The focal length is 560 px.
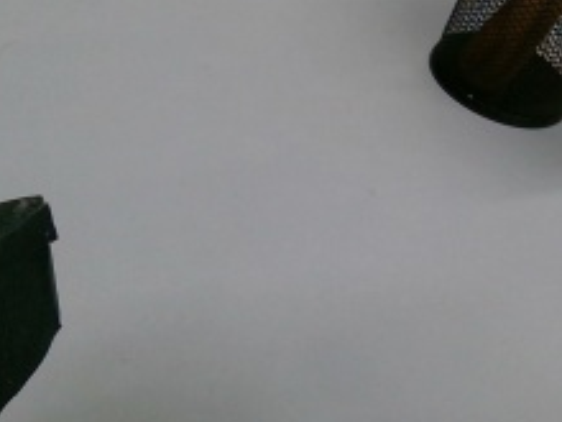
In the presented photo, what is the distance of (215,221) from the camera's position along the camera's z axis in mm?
209

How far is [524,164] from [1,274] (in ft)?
0.834

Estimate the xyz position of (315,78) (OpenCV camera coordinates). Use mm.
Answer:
(18, -68, 284)

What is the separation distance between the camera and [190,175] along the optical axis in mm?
222

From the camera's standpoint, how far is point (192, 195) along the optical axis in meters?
0.215

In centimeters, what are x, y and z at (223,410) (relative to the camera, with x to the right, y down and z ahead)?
(-1.7, 5.9, 16.3)

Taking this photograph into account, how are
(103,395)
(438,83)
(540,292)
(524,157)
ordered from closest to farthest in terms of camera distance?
(103,395) → (540,292) → (524,157) → (438,83)

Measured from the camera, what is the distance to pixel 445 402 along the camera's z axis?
17.8cm

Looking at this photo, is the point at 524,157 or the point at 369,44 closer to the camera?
the point at 524,157

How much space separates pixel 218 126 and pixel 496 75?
5.70 inches

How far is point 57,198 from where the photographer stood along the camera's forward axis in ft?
0.661

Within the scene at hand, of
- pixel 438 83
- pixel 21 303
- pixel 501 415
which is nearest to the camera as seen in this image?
pixel 21 303

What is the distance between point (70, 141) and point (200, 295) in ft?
0.283

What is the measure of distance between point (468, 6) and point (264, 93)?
0.378 ft

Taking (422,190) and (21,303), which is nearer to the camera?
(21,303)

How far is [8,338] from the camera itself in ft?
0.248

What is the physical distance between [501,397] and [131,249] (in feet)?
0.445

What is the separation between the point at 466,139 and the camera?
27.5 cm

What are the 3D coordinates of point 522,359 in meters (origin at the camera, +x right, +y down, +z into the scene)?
(0.086, 0.053, 0.196)

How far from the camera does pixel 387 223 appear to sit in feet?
0.741

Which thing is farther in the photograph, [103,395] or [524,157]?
[524,157]

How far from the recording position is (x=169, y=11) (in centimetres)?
29.9

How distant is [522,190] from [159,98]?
0.172 meters
